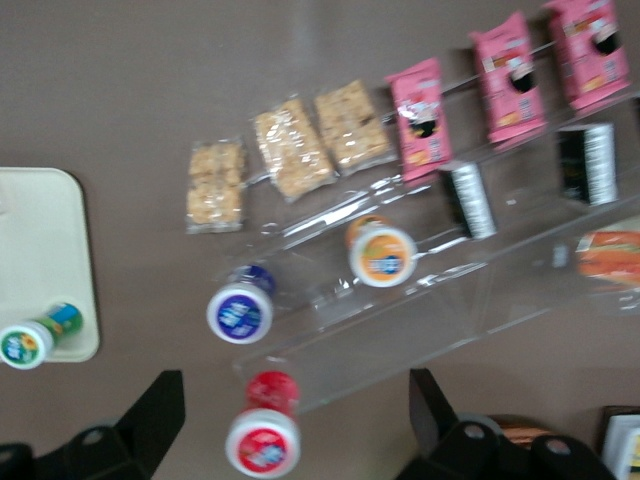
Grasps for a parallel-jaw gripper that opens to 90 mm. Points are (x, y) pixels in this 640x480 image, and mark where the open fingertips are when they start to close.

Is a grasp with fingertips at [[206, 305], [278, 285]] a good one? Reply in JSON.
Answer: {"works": true}

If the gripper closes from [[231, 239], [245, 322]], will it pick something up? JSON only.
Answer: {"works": false, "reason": "finger_hits_object"}

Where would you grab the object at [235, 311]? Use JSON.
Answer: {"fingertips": [[209, 286], [282, 320]]}

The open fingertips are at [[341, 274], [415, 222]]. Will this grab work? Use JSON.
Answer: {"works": true}

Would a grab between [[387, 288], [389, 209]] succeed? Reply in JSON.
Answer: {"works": true}

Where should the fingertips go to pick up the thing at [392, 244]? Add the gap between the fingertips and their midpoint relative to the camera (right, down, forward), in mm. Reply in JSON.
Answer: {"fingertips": [[345, 271], [413, 228]], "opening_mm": 77, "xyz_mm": [52, 9, 372]}

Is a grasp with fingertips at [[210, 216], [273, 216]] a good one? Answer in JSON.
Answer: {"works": false, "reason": "finger_hits_object"}

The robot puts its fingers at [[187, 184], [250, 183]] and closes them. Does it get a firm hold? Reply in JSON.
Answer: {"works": true}

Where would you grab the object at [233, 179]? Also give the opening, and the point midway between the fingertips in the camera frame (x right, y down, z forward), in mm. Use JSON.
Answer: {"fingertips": [[185, 184], [252, 185]], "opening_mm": 83, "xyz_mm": [-129, -68, 472]}

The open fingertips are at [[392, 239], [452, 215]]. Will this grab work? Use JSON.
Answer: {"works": false, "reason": "finger_hits_object"}

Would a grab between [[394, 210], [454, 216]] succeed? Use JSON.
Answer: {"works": false, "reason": "finger_hits_object"}

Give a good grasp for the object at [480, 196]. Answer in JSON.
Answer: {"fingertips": [[434, 203], [487, 187]]}

